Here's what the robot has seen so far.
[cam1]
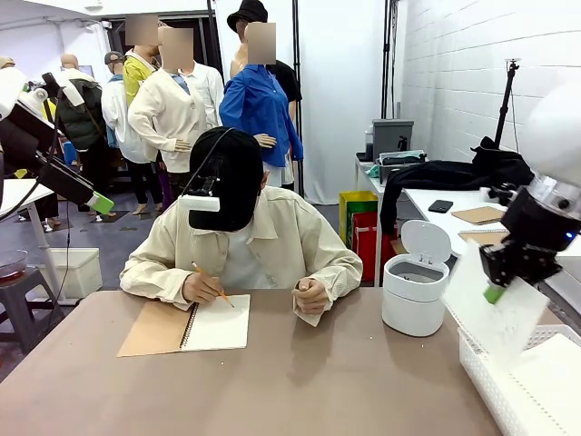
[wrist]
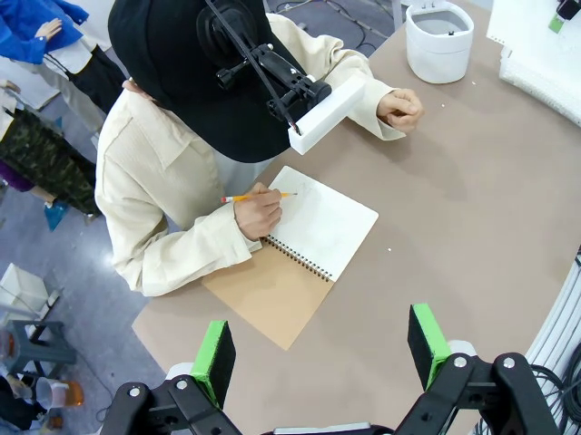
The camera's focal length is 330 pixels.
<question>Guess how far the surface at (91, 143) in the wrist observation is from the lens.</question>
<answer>About 2.18 metres.</answer>
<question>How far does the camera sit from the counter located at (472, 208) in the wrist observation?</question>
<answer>About 0.51 metres.</answer>
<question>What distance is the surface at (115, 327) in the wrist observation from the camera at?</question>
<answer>About 1.59 metres.</answer>
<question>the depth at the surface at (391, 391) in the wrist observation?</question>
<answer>About 0.45 metres.</answer>
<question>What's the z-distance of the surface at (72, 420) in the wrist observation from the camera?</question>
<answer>About 1.45 metres.</answer>
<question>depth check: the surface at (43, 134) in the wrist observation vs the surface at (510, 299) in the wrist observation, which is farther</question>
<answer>The surface at (43, 134) in the wrist observation.</answer>
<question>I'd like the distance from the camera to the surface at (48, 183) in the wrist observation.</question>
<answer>About 1.48 metres.</answer>
